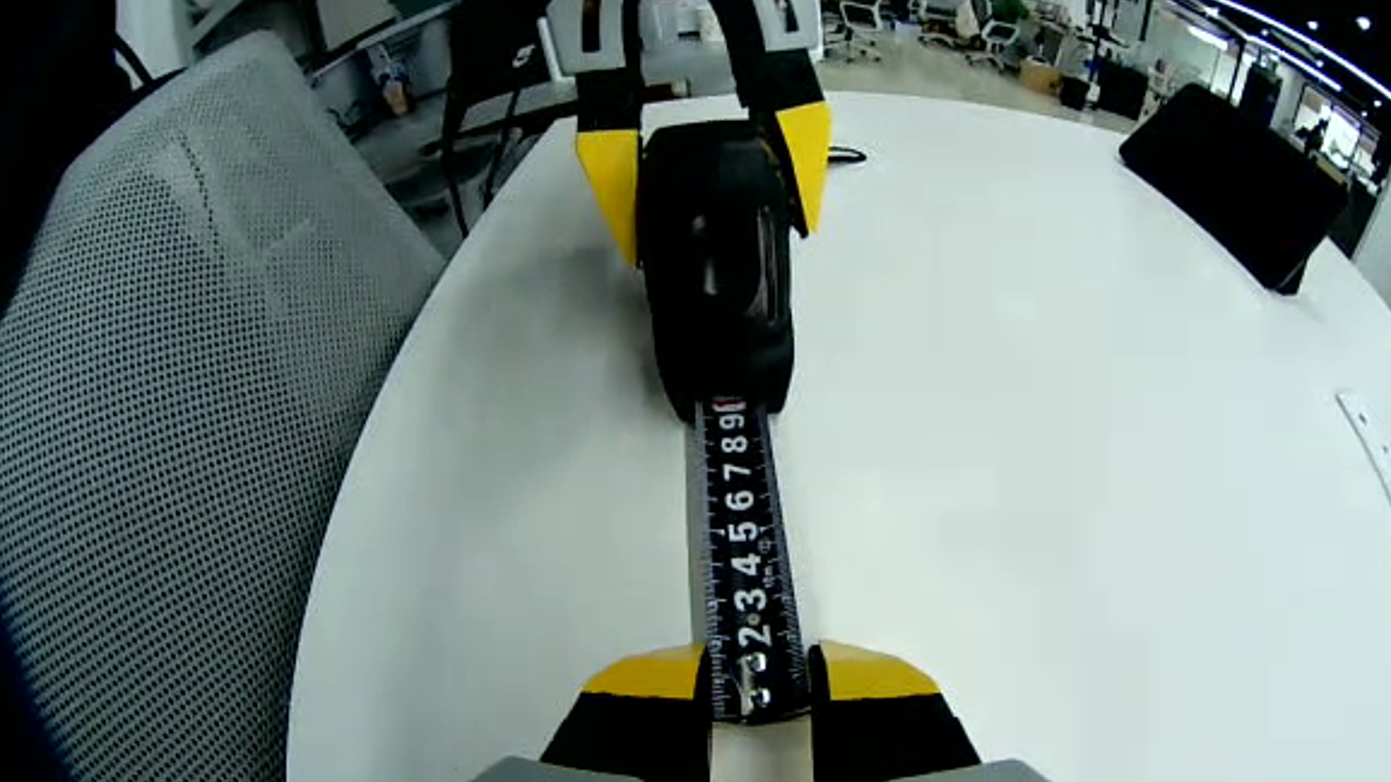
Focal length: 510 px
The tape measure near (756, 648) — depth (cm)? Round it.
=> about 12 centimeters
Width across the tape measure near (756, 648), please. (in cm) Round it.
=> about 2 centimeters
